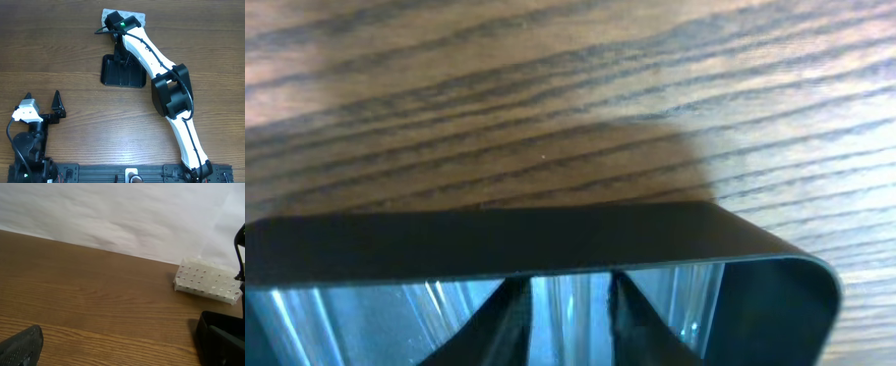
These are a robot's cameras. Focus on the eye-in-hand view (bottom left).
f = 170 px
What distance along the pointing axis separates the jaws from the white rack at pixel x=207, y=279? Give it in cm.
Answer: Roughly 35 cm ahead of the tips.
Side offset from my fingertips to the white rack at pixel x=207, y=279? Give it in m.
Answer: 0.22 m to the right or so.
